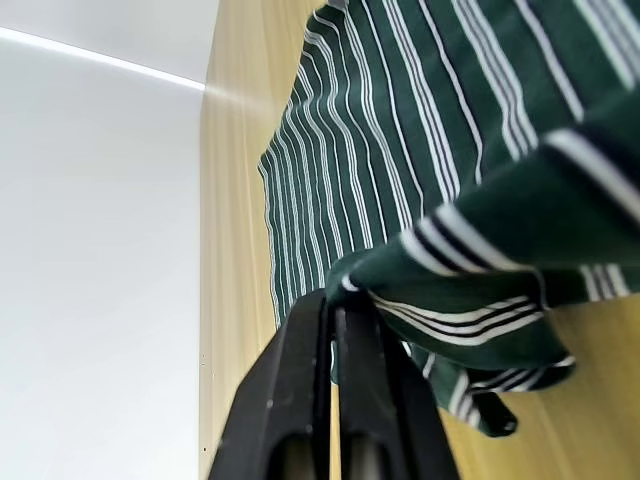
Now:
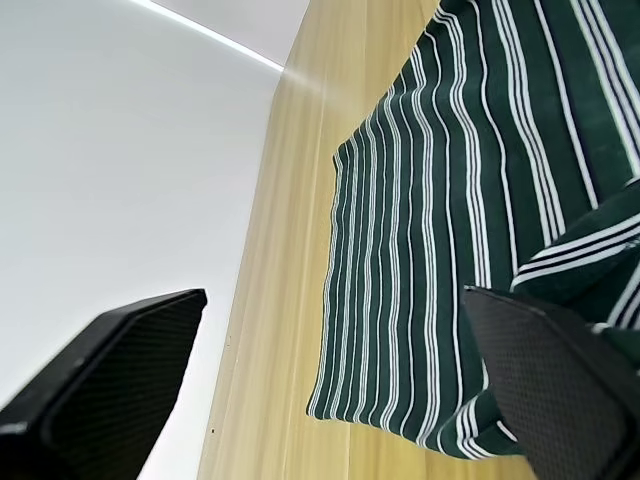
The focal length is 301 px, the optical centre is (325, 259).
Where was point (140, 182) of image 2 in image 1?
[79, 223]
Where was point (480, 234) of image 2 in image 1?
[363, 212]
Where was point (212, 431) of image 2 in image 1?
[204, 449]
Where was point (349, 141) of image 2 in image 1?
[268, 150]
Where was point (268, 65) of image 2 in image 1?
[189, 86]
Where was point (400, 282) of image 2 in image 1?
[322, 263]
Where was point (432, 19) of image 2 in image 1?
[305, 40]
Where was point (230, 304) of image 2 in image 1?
[198, 323]
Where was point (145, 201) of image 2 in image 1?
[88, 241]
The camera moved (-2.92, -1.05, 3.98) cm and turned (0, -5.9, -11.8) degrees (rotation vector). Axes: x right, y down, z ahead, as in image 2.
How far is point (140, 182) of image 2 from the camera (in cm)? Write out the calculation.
Same point in image 1: (79, 223)
Lens distortion: small
Without the rotation = (79, 223) rotated by (0, 5.9, 11.8) degrees = (138, 183)
Parallax in x = 138 - 140 = -2 px, too small to triangulate
Depth: about 66.5 cm
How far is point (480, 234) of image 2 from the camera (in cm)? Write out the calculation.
Same point in image 1: (363, 212)
Lens distortion: small
Without the rotation = (363, 212) rotated by (0, 5.9, 11.8) degrees = (404, 223)
Parallax in x = 404 - 480 = -76 px
Pixels from centre = 404 - 325 = 79 px
Depth = (focal length * move right - pixels from centre * move ahead) / parallax = (301 * (-2.92) - 79 * 3.98) / (-76) = (-878.92 - 314.42) / (-76) = -1193.34 / (-76) = 15.7 cm
